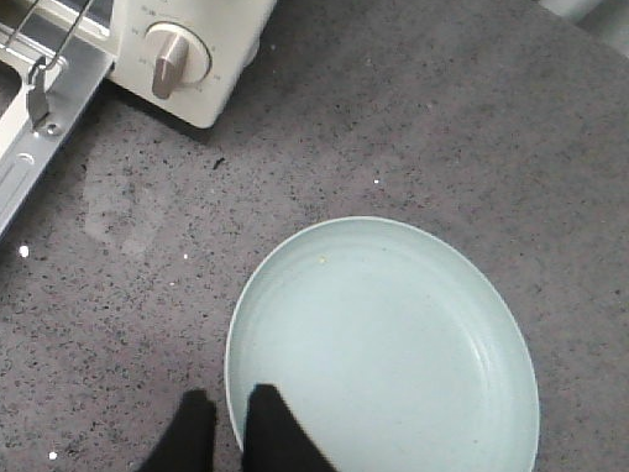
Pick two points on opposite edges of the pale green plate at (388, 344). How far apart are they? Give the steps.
Actual span ≈ 19.9 cm
Edge pixels: (245, 289), (535, 453)
Apparent span = √((535 - 245)² + (453 - 289)²) = 333 px
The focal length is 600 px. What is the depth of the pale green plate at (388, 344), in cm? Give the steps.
Distance from the camera = focal length × actual span / apparent span = 600 × 19.9 / 333 = 35.9 cm
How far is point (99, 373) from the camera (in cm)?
32.8
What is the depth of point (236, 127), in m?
0.407
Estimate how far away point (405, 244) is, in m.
0.395
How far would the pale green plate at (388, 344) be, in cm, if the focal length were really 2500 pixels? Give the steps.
Distance from the camera = focal length × actual span / apparent span = 2500 × 19.9 / 333 = 149.4 cm
